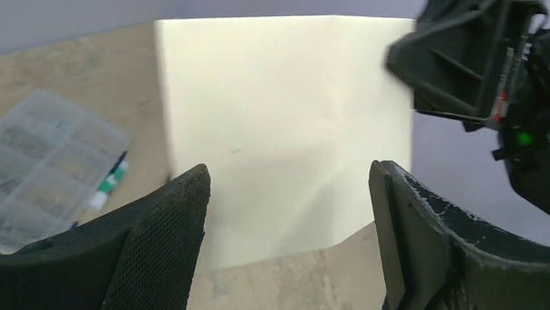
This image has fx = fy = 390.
**Question:** How far away is the paper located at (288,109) from the hand's fingertips?
**Answer:** My estimate: 3 centimeters.

